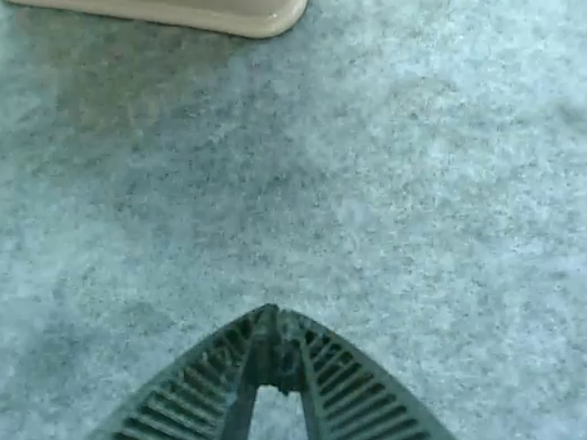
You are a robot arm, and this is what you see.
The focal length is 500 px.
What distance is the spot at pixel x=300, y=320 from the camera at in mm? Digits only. 119
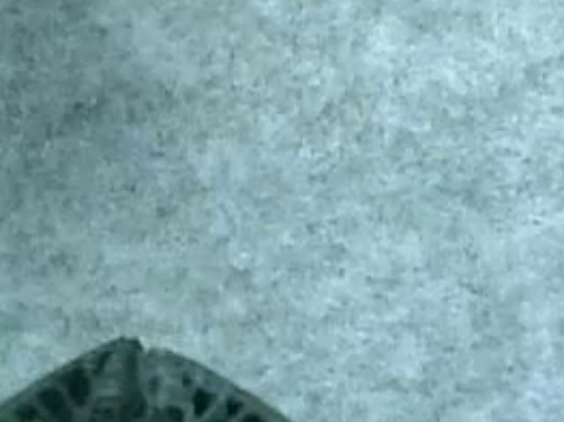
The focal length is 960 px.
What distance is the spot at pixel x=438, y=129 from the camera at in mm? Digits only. 178
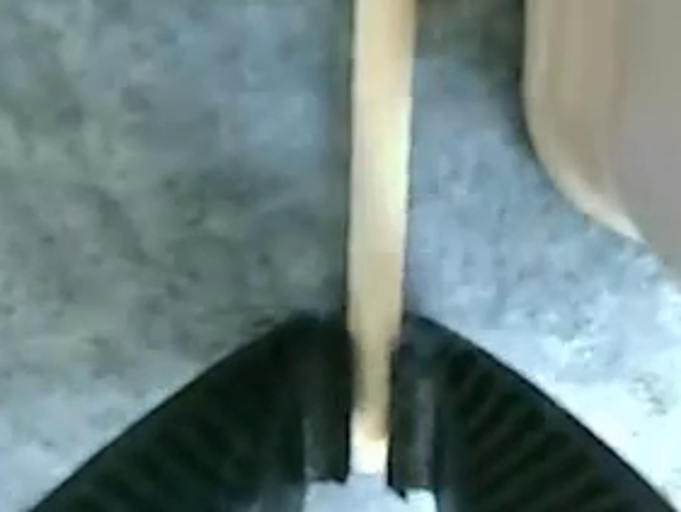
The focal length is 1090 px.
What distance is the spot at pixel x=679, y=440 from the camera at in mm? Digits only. 127
